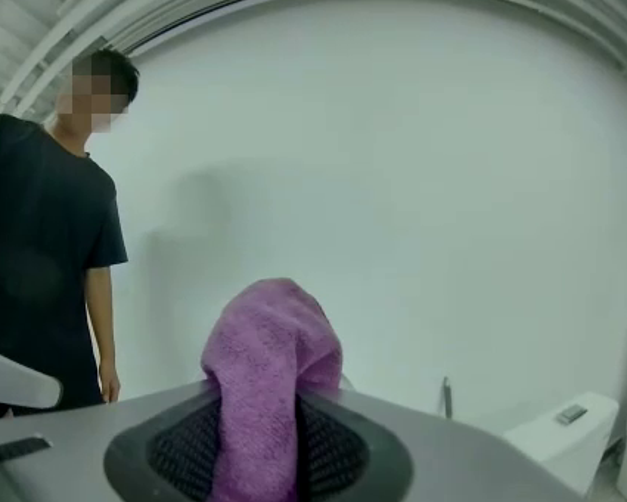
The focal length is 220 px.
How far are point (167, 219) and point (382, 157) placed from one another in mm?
801

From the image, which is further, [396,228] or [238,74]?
[238,74]

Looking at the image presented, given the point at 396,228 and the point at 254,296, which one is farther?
the point at 396,228

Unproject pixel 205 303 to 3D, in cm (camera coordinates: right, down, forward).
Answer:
(-35.5, 17.5, 67.2)

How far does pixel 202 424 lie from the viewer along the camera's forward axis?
0.062 metres

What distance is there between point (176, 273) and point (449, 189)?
969 millimetres

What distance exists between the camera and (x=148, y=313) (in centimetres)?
67.1

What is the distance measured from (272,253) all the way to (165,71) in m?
1.210

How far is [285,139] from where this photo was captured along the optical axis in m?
0.758

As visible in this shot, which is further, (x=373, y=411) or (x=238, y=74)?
(x=238, y=74)

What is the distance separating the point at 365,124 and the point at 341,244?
43.7cm

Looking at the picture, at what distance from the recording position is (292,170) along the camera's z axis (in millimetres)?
735

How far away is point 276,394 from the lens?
0.261ft

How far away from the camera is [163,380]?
62.6 centimetres

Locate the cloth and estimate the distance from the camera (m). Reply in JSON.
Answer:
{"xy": [263, 380], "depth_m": 0.081}

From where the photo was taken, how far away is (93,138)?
852mm

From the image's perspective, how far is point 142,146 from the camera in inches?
31.49

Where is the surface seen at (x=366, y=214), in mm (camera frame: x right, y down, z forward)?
(164, -110, 698)
